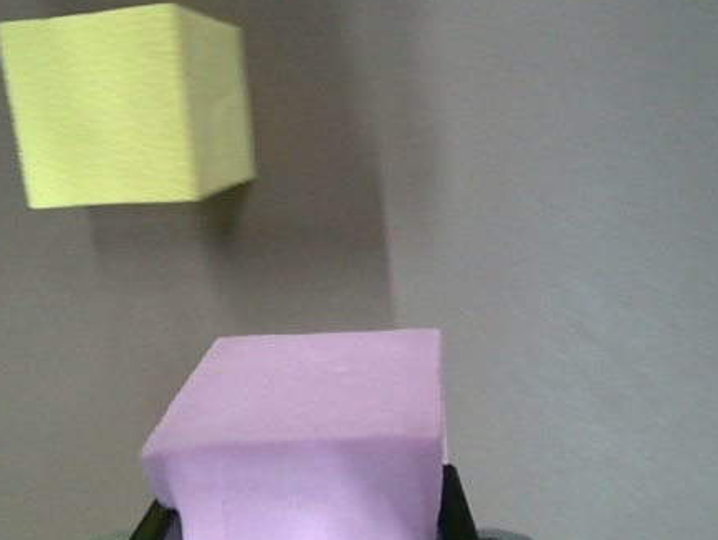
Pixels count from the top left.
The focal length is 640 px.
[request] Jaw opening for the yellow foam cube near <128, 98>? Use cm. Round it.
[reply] approximately 6 centimetres
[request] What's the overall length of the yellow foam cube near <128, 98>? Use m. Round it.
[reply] approximately 0.08 metres
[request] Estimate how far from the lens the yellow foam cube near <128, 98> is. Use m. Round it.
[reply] approximately 0.19 metres
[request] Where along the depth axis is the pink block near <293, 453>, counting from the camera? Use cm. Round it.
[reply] approximately 12 centimetres
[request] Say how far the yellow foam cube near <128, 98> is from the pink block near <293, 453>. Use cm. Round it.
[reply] approximately 12 centimetres
